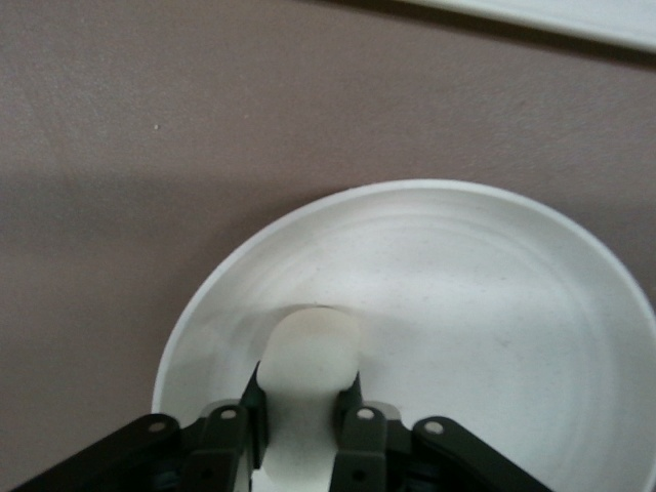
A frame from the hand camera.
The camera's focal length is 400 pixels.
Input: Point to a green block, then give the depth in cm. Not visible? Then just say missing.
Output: missing
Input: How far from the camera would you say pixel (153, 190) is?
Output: 15.3 centimeters
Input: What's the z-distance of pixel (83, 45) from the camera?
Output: 14.2 centimeters
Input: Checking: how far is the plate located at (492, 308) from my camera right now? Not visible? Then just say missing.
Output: 16.1 centimeters
